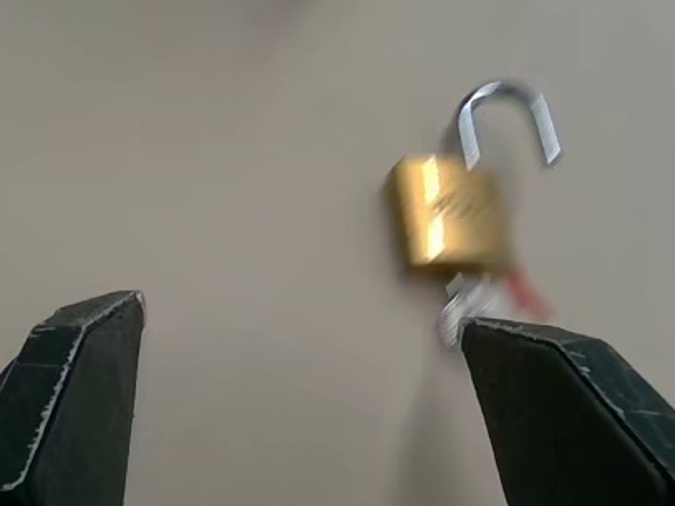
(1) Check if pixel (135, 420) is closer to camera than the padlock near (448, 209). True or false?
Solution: true
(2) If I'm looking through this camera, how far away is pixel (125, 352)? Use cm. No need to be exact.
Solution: That's 8 centimetres.
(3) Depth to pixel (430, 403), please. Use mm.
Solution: Depth: 120 millimetres.
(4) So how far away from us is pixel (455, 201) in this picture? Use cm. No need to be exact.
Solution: Somewhere near 14 centimetres.
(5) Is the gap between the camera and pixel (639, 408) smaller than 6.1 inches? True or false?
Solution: true
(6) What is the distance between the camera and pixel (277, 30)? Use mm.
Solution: It's roughly 153 millimetres from the lens.
